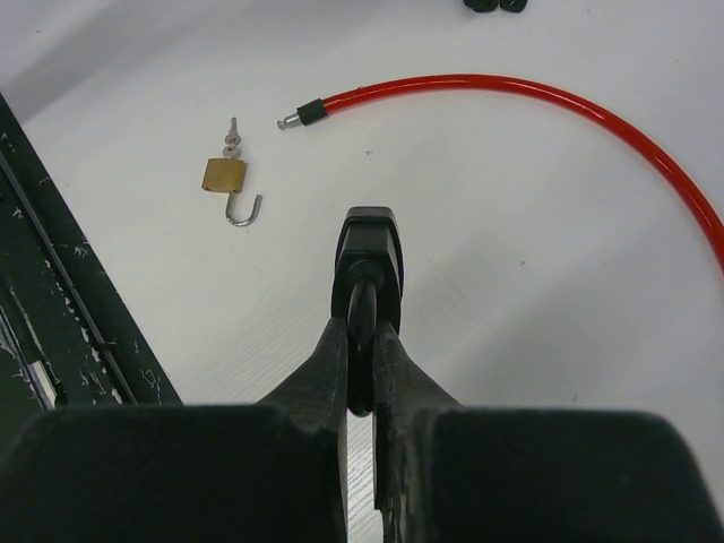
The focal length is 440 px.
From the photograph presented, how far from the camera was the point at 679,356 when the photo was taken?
32.4cm

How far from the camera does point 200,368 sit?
38.0cm

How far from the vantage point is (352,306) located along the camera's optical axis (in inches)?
5.58

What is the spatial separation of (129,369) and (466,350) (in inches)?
11.84

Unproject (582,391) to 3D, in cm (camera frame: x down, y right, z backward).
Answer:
(8.6, 16.1, -32.7)

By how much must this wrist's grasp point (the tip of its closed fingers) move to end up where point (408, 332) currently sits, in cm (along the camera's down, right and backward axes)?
(2.6, 3.5, -21.1)

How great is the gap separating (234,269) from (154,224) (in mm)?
102

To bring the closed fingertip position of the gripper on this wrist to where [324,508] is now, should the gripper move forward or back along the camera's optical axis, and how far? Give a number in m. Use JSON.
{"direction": "back", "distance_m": 0.090}

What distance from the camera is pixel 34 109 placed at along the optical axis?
50.2 cm

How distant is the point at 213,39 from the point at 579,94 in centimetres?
38.9

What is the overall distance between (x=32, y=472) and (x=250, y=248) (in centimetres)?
38.4

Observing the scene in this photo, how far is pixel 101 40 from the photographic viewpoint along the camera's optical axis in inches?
20.36

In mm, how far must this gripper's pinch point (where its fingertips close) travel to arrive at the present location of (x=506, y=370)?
226

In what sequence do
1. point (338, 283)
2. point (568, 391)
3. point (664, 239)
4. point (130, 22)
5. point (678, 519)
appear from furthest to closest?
point (130, 22), point (664, 239), point (568, 391), point (338, 283), point (678, 519)

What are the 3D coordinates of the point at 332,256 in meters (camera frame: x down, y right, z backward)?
(-0.018, -0.030, -0.390)

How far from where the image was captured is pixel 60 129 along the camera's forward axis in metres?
0.486

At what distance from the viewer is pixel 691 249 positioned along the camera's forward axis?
1.131ft

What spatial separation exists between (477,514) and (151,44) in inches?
23.85

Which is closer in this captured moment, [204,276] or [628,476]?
[628,476]

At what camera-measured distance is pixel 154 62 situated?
19.40 inches

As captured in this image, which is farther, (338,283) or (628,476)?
(338,283)

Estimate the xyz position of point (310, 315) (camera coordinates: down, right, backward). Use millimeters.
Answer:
(33, -47, -378)

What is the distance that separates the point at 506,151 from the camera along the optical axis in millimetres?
394

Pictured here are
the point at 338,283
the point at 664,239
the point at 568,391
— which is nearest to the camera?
the point at 338,283

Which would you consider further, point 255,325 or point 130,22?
point 130,22

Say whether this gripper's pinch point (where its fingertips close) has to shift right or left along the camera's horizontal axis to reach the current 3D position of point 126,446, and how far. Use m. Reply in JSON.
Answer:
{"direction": "left", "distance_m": 0.017}

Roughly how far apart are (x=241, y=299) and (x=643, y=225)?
0.342m
